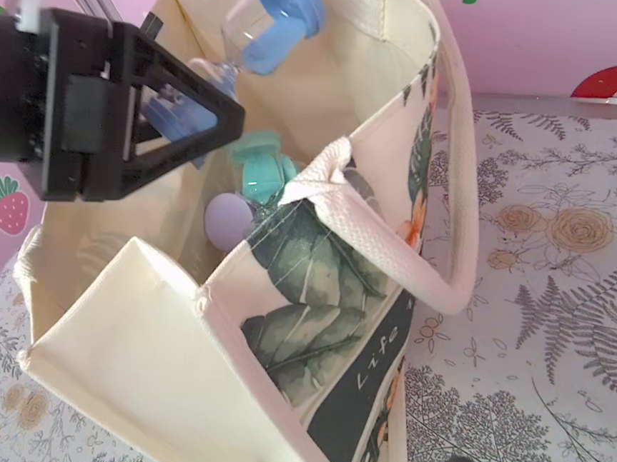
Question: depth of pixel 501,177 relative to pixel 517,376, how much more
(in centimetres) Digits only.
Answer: 10.3

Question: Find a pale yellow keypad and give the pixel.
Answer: Pale yellow keypad not visible.

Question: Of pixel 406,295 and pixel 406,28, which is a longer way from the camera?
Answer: pixel 406,295

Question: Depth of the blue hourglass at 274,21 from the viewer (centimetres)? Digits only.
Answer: 25.9

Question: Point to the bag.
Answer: 135,363

